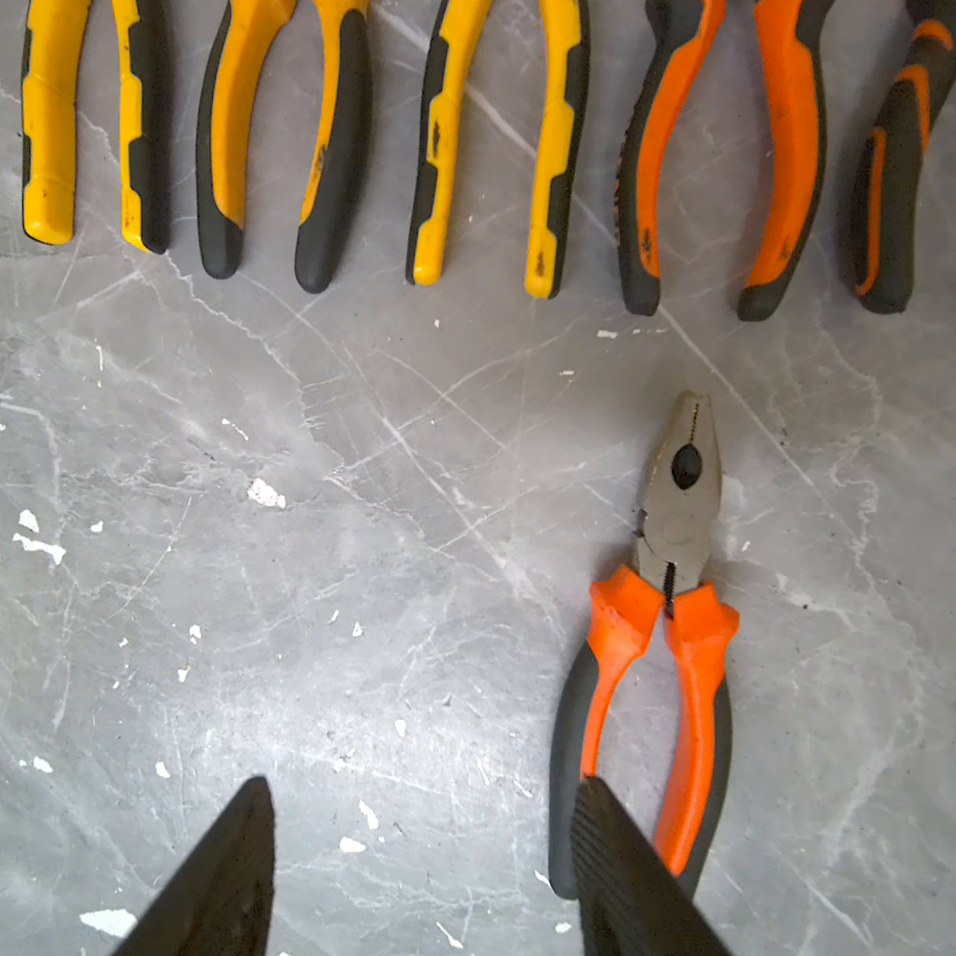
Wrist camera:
Which edge of the orange-handled pliers seen at (644,592), right or left as the camera sees it, should a person grab to hold it at the end nearest the gripper?
(A) left
(B) right
Answer: (A) left
If a marble started at the orange-handled pliers seen at (644,592) and rolled straight toward the right edge of the photo, would it cross the photo's centre line?
(A) yes
(B) no
Answer: (B) no
Scanning the image from left to right, would you reach the yellow-handled pliers seen at (562,34) before or after the gripper?
(A) after
(B) before
Answer: (A) after
